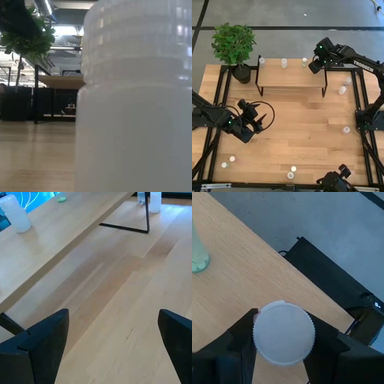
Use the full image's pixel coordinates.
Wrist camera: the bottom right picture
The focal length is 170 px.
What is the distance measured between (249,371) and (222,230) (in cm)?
11.3

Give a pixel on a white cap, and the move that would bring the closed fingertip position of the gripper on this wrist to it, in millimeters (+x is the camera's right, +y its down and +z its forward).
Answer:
[283,333], offset (4, 2, -35)

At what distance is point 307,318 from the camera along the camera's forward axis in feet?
0.251

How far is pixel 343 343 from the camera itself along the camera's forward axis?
2.65 inches

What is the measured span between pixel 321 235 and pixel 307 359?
72.8cm

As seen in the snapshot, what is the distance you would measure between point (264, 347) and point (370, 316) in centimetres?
8.5

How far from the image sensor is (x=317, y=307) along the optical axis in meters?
0.144

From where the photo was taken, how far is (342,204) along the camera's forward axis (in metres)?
0.805

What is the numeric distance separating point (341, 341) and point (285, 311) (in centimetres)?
2.5

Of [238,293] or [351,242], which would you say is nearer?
[238,293]

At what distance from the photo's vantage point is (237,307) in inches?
5.13

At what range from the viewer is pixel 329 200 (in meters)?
0.794

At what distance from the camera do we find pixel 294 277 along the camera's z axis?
14.3 centimetres

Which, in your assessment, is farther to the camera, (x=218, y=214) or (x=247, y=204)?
(x=247, y=204)

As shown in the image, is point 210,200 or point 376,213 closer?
point 210,200

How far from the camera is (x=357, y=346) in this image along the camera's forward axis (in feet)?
0.218

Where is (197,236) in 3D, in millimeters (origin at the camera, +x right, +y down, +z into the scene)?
(-53, -30, 93)

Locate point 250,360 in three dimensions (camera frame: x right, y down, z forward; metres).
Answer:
(-0.017, 0.032, 0.073)
